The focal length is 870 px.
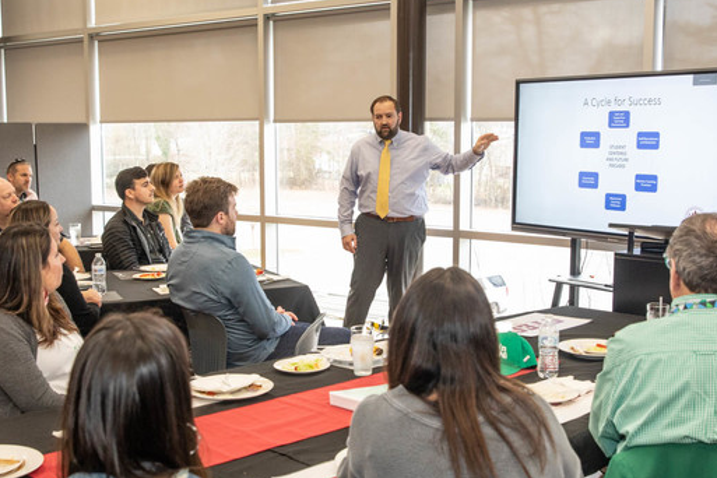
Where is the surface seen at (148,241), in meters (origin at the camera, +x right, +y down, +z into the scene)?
(-1.27, 0.01, 5.30)

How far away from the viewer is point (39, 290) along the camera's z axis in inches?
95.4

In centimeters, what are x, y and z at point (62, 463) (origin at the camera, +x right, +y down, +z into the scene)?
(-42, 31, 122)

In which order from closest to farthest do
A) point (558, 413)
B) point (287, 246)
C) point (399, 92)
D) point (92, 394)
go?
point (92, 394), point (558, 413), point (399, 92), point (287, 246)

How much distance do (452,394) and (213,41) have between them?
638 centimetres

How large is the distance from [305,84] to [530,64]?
193 centimetres

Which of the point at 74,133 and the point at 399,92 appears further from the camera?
the point at 74,133

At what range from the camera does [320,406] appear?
230cm

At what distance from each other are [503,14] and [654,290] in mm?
2603

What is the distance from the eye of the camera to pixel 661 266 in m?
3.74

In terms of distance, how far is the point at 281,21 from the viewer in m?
6.94

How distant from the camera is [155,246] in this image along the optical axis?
5.36 metres

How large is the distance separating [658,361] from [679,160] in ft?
9.17

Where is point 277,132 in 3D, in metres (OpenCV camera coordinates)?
(-0.67, -0.88, 7.20)

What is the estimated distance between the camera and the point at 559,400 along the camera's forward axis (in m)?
2.33

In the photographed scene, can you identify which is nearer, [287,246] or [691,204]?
[691,204]

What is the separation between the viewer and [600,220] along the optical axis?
4628 mm

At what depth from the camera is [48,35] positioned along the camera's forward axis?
28.2 ft

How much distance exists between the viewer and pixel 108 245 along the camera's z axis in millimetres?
5103

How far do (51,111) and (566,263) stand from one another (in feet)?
18.4

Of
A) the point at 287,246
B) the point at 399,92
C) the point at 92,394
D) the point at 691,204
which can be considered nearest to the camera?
the point at 92,394

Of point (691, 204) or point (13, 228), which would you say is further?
point (691, 204)

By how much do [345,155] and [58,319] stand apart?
433 centimetres
